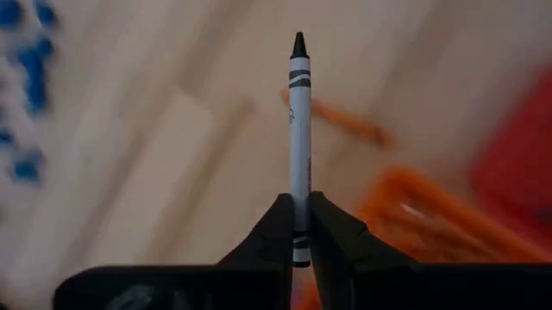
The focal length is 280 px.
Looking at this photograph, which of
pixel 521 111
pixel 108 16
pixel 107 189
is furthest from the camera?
pixel 107 189

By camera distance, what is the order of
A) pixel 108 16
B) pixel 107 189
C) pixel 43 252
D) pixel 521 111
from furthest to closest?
pixel 43 252 → pixel 107 189 → pixel 108 16 → pixel 521 111

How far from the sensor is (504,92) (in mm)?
180

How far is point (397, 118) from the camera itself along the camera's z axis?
19.5 cm

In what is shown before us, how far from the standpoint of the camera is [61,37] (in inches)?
9.40

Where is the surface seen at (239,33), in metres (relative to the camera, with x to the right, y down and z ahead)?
(-0.029, -0.094, 0.209)

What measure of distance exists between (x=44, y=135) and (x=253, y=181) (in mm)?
203

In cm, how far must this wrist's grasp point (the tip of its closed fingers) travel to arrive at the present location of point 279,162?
10.8

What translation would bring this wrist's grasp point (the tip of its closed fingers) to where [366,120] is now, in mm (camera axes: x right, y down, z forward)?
(53, -46, 89)

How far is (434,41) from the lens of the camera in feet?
0.603

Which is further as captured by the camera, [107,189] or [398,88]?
[107,189]

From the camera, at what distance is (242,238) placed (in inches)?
9.08

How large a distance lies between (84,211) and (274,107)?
0.203 meters

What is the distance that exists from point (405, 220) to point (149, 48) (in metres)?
0.237

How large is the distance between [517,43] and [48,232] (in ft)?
1.352

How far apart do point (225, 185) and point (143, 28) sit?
5.63 inches

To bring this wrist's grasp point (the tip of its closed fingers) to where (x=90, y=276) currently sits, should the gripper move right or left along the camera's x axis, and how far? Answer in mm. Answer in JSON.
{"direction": "left", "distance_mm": 33}

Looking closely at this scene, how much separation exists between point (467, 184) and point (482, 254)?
0.049 meters

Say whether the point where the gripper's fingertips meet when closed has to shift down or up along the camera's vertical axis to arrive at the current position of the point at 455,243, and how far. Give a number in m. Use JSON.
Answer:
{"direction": "down", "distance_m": 0.041}

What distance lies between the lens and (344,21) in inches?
7.62

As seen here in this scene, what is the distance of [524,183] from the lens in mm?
183

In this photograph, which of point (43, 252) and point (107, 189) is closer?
point (107, 189)

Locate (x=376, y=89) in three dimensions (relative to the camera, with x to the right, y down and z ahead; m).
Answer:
(0.069, -0.047, 0.195)

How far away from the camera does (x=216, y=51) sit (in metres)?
0.214

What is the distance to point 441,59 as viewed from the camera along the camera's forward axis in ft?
0.605

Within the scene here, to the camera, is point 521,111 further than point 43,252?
No

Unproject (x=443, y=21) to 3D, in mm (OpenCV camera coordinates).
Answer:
(109, -89, 181)
